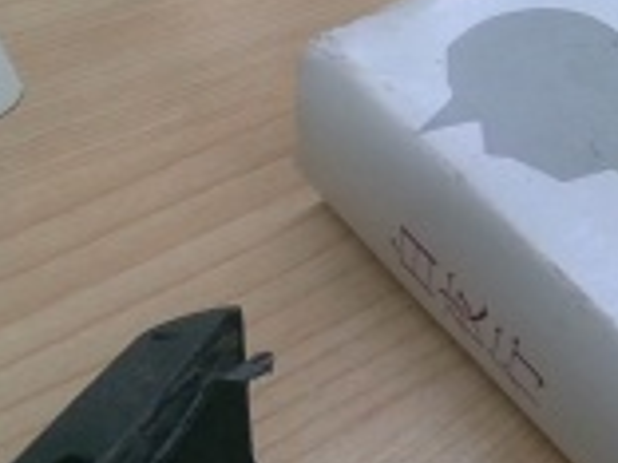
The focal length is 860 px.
Find the depth of the surface at column 572, row 73.
around 0.143 m
what is distance of the surface at column 417, row 306 to the camera
around 0.163 m
What distance separates the surface at column 417, row 306 from the surface at column 572, row 73?
around 0.052 m
Of the surface at column 548, row 271 and the surface at column 457, row 429, which has the smaller depth?
the surface at column 548, row 271
The surface at column 263, row 199 and the surface at column 160, row 358: which of them is farther from the lens?
the surface at column 263, row 199
What's the distance to the surface at column 295, row 29 from the camera position?
around 0.222 m
